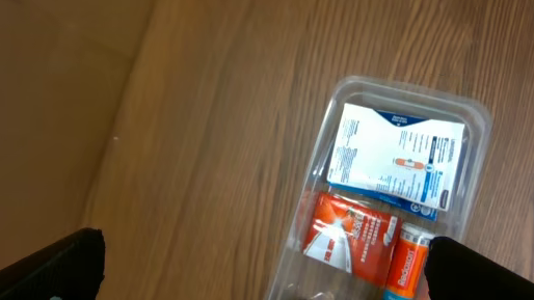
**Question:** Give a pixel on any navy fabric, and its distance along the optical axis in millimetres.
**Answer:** No navy fabric in view, so I can't say.

